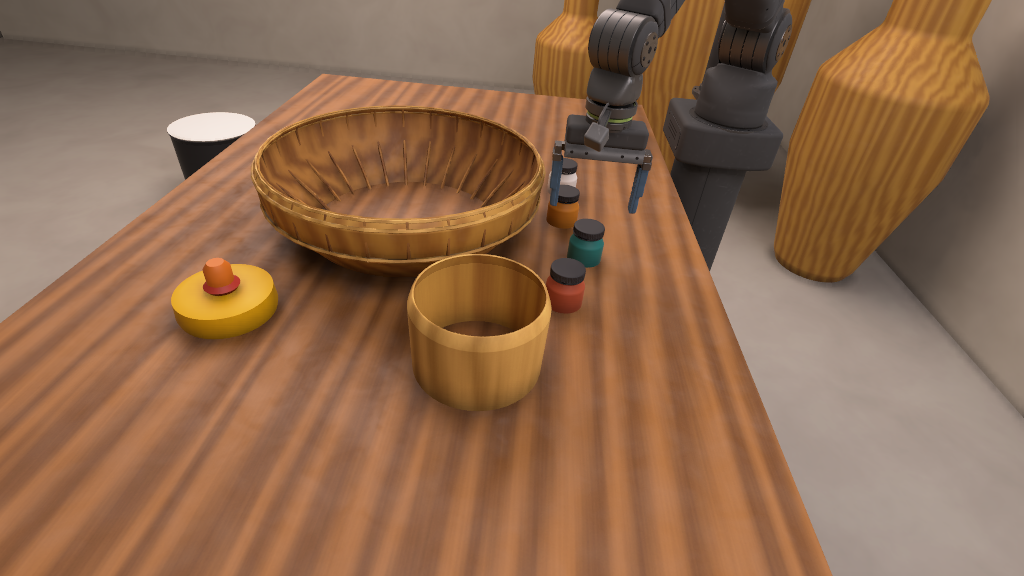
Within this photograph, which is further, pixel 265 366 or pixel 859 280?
pixel 859 280

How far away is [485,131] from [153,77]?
3.780m

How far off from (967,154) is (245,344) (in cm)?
254.3

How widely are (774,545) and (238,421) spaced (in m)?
0.556

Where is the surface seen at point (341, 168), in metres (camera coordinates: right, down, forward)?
(-0.320, -0.224, 0.997)

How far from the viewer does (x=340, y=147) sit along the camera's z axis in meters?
1.002

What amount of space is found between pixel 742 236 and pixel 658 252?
1.815 metres

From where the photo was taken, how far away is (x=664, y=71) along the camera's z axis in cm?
233.3

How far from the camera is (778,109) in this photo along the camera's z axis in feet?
11.900

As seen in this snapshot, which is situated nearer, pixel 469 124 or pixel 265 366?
pixel 265 366

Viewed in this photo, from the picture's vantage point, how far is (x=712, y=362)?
70.0 cm

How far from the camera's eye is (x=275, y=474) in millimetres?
524

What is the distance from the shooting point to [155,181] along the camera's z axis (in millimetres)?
2505

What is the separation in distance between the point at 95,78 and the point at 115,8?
2.562 feet

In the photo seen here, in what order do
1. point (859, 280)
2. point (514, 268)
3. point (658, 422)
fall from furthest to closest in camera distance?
point (859, 280) → point (514, 268) → point (658, 422)

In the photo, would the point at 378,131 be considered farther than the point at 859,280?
No

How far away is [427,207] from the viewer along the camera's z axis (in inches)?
38.38

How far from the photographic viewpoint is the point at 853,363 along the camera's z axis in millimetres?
1849

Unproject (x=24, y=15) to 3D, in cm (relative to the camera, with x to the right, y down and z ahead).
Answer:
(-369.0, -206.2, 401.7)

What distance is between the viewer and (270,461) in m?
0.535

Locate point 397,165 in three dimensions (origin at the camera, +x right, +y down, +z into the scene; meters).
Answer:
(-0.226, -0.242, 1.048)

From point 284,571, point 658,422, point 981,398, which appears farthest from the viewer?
point 981,398

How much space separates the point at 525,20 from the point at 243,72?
210.3 cm
